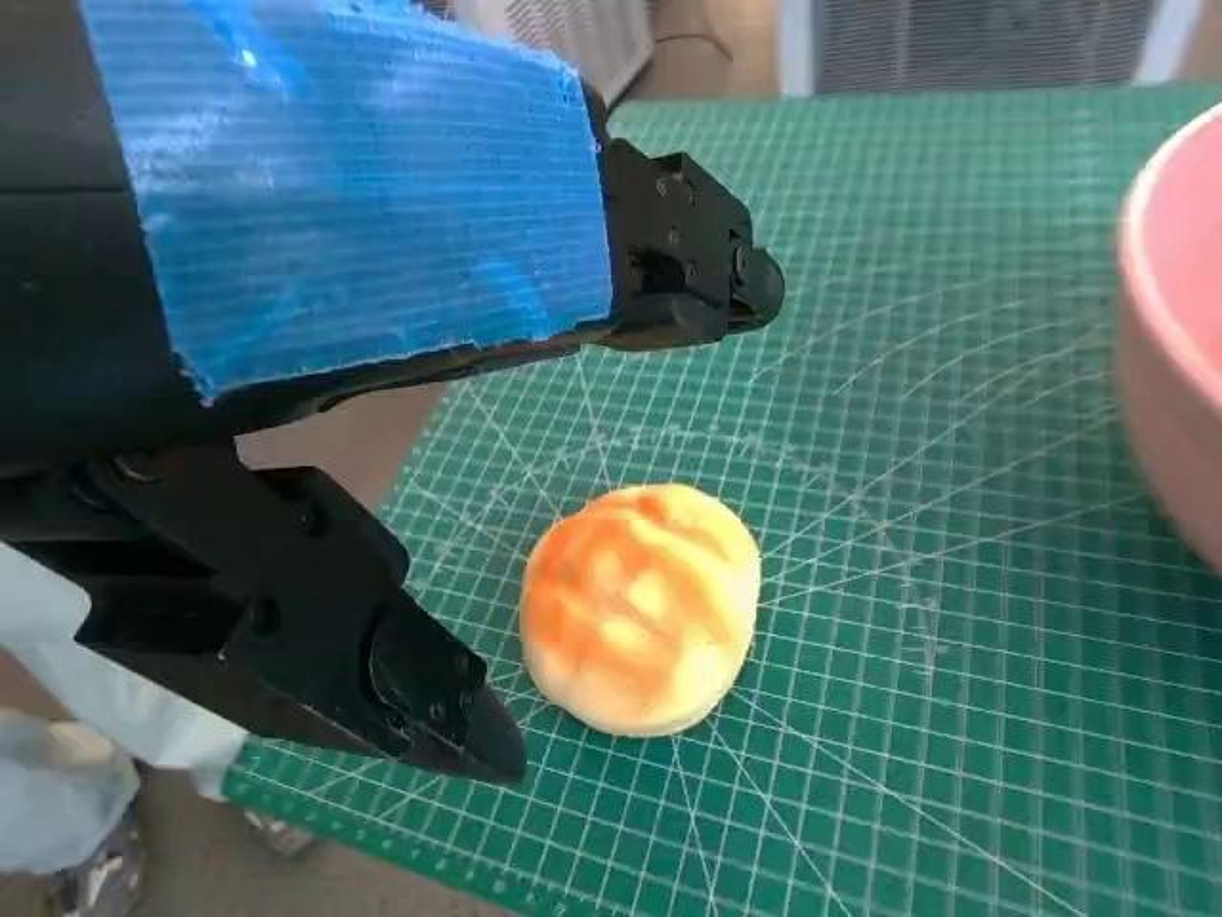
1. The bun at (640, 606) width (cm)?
7.0
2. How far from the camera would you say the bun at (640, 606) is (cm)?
20.7
